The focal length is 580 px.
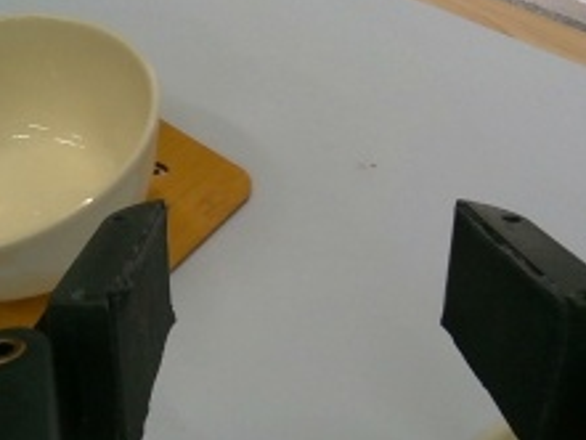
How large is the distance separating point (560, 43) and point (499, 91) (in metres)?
0.098

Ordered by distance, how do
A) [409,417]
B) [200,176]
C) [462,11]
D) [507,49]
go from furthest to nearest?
[462,11] → [507,49] → [200,176] → [409,417]

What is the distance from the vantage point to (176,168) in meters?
0.268

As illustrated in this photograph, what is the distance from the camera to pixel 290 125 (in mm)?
294

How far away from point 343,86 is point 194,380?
0.593 ft

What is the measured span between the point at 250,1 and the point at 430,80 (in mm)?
127

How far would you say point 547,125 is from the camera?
0.304 metres

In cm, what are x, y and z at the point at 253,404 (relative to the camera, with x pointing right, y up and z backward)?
(-1.4, -6.5, -20.4)

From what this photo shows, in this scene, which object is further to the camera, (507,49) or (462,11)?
(462,11)

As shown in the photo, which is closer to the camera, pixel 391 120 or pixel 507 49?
pixel 391 120

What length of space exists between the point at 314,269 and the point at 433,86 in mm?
140

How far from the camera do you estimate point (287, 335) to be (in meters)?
0.221

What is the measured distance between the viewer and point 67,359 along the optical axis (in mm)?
70

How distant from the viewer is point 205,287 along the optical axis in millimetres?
232

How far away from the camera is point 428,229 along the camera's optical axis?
0.845ft

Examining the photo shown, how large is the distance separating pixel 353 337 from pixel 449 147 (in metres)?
0.118

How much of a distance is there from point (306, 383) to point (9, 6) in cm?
30.0

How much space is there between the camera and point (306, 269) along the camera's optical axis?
0.241 m

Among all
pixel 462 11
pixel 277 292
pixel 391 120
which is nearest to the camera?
pixel 277 292

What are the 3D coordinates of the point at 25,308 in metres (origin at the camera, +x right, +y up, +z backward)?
(-0.104, -0.034, -0.218)

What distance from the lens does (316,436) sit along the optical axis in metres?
0.199

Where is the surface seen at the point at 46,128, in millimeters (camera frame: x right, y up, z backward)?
(-114, 42, -260)
